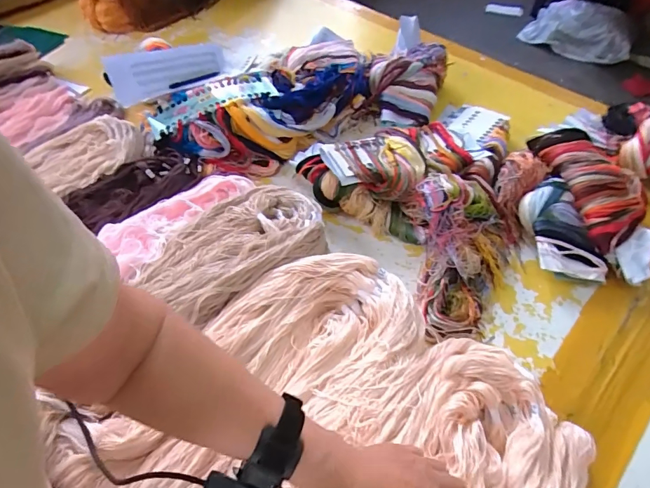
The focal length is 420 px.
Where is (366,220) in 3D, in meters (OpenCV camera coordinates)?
(0.072, -0.040, 0.728)

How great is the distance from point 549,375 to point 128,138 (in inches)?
32.31

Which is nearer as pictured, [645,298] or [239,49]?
[645,298]

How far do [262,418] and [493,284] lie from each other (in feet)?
1.51

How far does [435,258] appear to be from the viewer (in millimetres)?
669

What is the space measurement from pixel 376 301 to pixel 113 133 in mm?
616

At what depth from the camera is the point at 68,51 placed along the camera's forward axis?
3.806 ft

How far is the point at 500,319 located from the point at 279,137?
50.1 cm

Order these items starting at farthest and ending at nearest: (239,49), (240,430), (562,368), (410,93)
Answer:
(239,49), (410,93), (562,368), (240,430)

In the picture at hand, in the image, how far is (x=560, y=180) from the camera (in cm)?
71.9

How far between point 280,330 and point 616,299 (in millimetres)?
511

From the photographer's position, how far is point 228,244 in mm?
623

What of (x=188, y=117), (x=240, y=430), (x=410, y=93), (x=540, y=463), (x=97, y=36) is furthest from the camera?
(x=97, y=36)

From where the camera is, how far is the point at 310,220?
2.164 feet

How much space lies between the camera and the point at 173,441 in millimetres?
476

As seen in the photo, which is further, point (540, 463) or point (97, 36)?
point (97, 36)

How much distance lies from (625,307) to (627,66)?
223.2 cm

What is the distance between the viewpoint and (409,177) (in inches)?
27.09

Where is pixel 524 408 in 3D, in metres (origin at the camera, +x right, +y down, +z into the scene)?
(0.235, 0.193, 0.496)

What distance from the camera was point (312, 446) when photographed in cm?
33.9

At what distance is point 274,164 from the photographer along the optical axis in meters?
0.81

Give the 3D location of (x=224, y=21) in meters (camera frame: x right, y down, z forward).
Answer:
(-0.317, -0.705, 1.335)

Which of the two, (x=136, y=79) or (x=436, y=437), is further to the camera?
(x=136, y=79)
